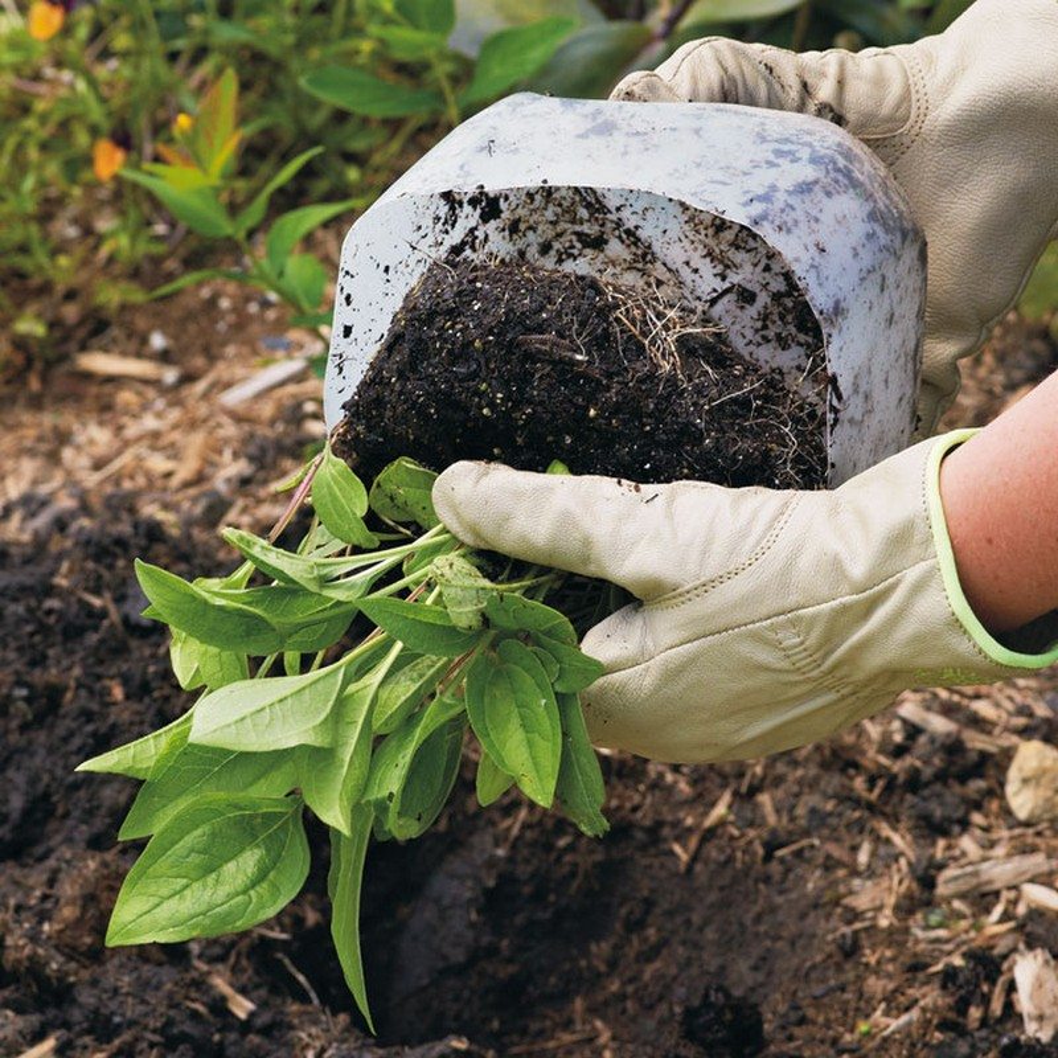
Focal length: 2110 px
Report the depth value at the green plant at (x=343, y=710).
It's 557 millimeters away.
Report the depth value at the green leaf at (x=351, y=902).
It's 561 millimeters away.
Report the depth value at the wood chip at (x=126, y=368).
It's 990 millimeters away.
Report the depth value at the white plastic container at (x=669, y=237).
It's 584 millimeters away.
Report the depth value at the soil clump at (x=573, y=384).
It's 580 millimeters away.
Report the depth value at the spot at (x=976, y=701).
It's 780 millimeters away.
